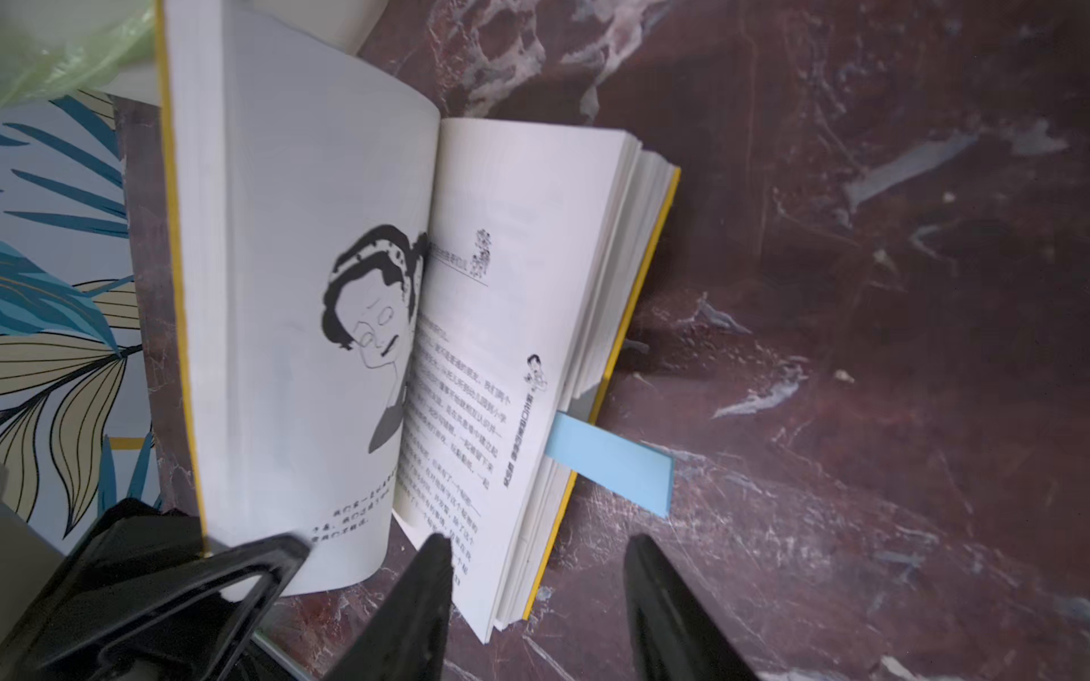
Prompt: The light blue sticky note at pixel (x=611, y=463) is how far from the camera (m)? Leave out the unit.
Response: 0.141

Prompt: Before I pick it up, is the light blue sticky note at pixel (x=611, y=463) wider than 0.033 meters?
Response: no

